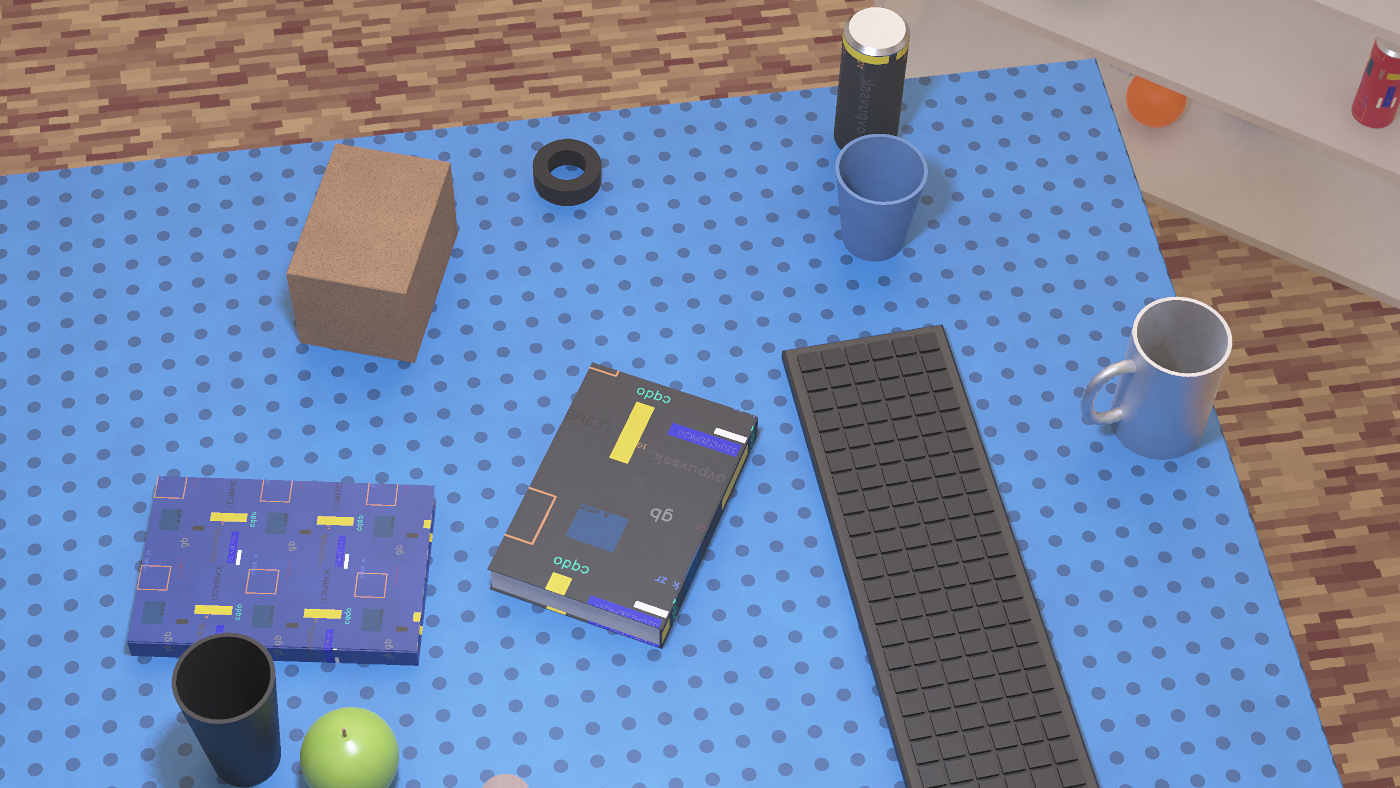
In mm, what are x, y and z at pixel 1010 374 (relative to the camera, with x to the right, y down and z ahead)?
(243, -15, 1905)

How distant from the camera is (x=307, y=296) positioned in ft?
6.089

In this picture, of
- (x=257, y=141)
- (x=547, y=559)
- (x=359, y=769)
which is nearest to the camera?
(x=359, y=769)

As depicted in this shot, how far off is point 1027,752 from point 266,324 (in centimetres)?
68.4

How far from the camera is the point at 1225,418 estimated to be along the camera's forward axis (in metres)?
3.020

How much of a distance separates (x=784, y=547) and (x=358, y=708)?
344 millimetres

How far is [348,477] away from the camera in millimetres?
1839

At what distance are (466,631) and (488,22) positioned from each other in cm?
176.2

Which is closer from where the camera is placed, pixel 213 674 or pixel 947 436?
pixel 213 674

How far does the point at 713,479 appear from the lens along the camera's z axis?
1.810m

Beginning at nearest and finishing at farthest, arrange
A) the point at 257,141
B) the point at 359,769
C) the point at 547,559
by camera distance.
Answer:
the point at 359,769 < the point at 547,559 < the point at 257,141

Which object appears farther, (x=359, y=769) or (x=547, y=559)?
(x=547, y=559)

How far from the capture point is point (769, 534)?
1817 mm

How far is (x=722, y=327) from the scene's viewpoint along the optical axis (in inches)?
75.85

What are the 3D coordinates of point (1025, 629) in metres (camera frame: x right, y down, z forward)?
(0.235, 0.170, 1.755)

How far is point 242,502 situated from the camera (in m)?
1.801

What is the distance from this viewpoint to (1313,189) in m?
3.215

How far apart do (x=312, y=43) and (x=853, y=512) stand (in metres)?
1.769

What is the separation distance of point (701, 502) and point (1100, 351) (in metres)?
0.356

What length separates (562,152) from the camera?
200.6 cm

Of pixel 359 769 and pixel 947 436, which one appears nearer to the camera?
pixel 359 769

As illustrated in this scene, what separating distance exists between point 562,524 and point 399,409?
0.180 metres

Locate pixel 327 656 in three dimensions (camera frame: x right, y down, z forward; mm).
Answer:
(-266, 188, 1741)
